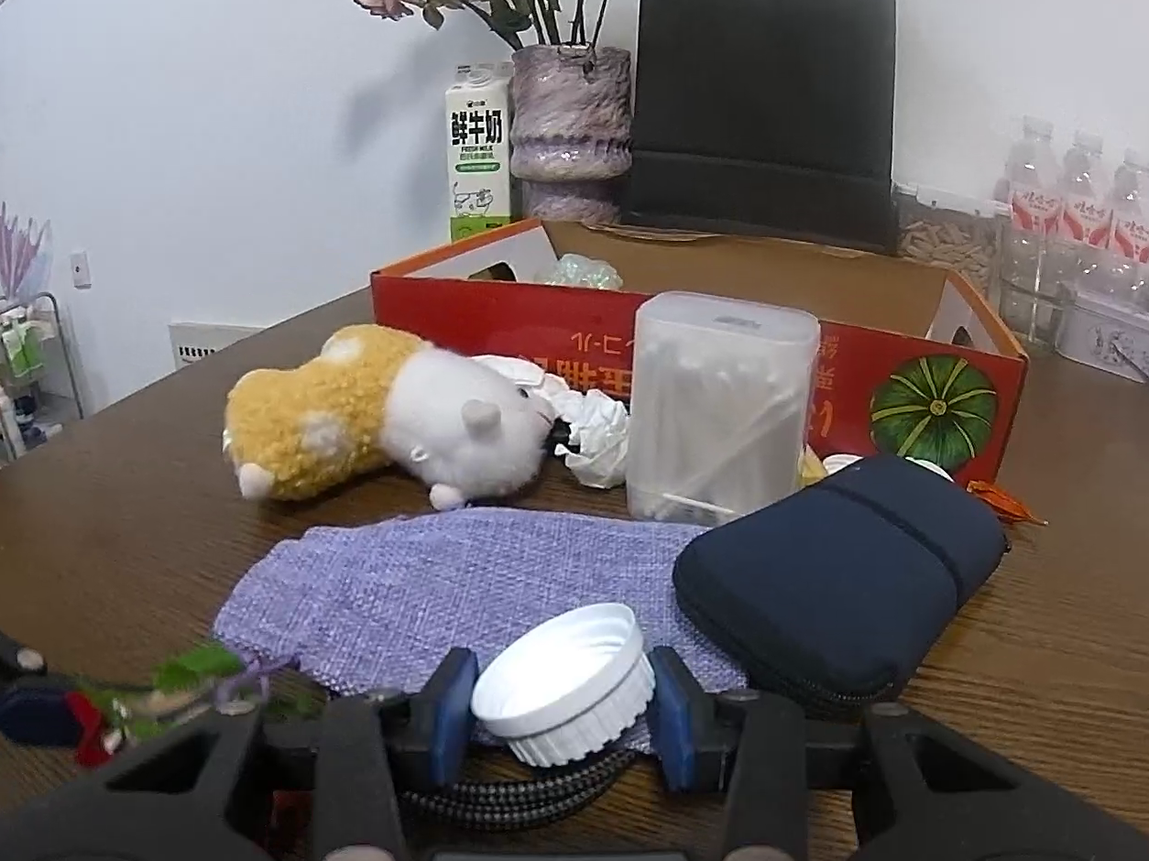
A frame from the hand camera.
[request] In which direction, right or left, would the red cardboard box at pixel x=919, y=369 travel across the frame if it were taken away from the middle?
A: right
B: left
[reply] A
[request] Sliding the red cardboard box at pixel x=919, y=369 straight sideways out of the frame, which way is the shorter trip, right or left?
A: left
B: right
[reply] B
